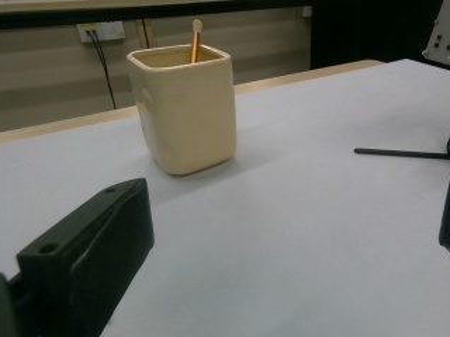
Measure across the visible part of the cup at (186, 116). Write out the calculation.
True size ≈ 13.5 cm
Opposite edges: (177, 45), (194, 171)
Size in the image = sqrt((194 - 177)^2 + (171 - 45)^2) = 127 px
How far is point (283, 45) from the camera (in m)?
1.804
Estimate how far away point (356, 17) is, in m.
1.434
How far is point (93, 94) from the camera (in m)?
1.337
